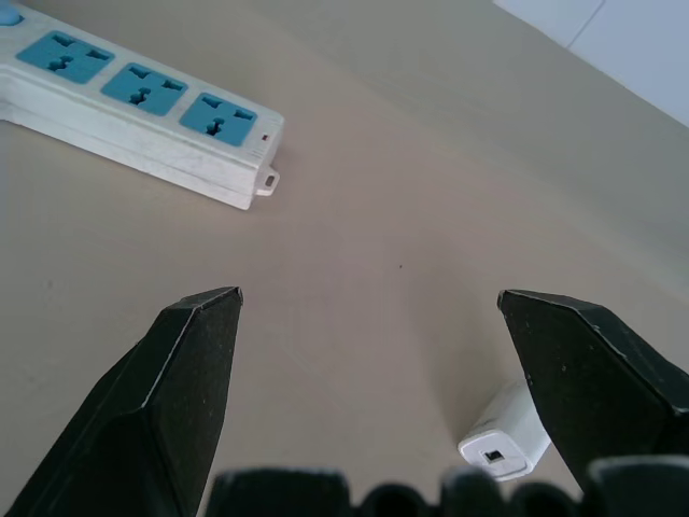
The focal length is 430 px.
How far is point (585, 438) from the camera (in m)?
0.071
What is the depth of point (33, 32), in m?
0.215
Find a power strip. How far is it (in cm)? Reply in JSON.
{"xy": [82, 91], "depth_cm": 20.6}
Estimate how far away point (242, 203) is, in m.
0.244
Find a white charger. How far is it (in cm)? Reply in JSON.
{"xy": [508, 441], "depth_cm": 20.2}
